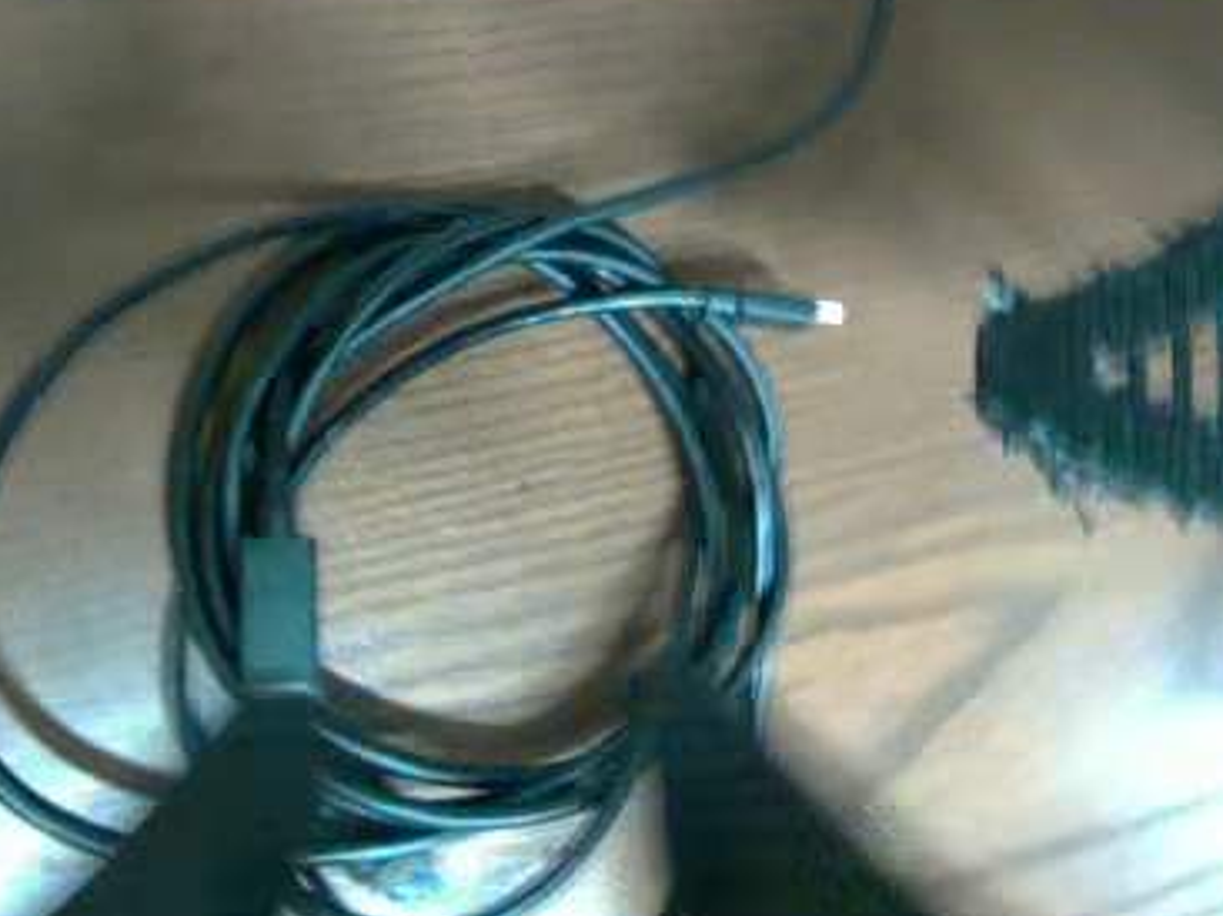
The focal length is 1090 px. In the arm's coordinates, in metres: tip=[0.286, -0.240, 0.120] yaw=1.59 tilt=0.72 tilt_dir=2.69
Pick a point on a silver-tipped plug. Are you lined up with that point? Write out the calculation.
Silver-tipped plug: at (820, 312)
Spot straight below the gripper: (231, 612)
Offset right in the picture ≈ 0.142 m
Offset up in the picture ≈ 0.070 m
Picture right, in the arm's axes = (cos(yaw), sin(yaw)) = (cos(1.59), sin(1.59)) = (-0.019, 1.000)
Picture up, in the arm's axes = (-sin(yaw), cos(yaw)) = (-1.000, -0.019)
Move = offset right * picture right + offset up * picture up = 0.142 * (-0.019, 1.000) + 0.070 * (-1.000, -0.019) = (-0.073, 0.141) m
Target = tip + move = (0.286, -0.240) + (-0.073, 0.141) = (0.213, -0.099) m
Distance to move = sqrt((-0.073)^2 + 0.141^2) = 0.159 m
Lined up (within 0.02 m)? 0.159 >= 0.02, so no
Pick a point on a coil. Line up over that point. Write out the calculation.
Coil: at (736, 506)
Spot straight below the gripper: (231, 612)
Offset right in the picture ≈ 0.115 m
Offset up in the picture ≈ 0.022 m
Picture right, in the arm's axes = (cos(yaw), sin(yaw)) = (cos(1.59), sin(1.59)) = (-0.019, 1.000)
Picture up, in the arm's axes = (-sin(yaw), cos(yaw)) = (-1.000, -0.019)
Move = offset right * picture right + offset up * picture up = 0.115 * (-0.019, 1.000) + 0.022 * (-1.000, -0.019) = (-0.024, 0.115) m
Target = tip + move = (0.286, -0.240) + (-0.024, 0.115) = (0.262, -0.125) m
Distance to move = sqrt((-0.024)^2 + 0.115^2) = 0.117 m
Lined up before moving (within 0.02 m)? 0.117 >= 0.02, so no
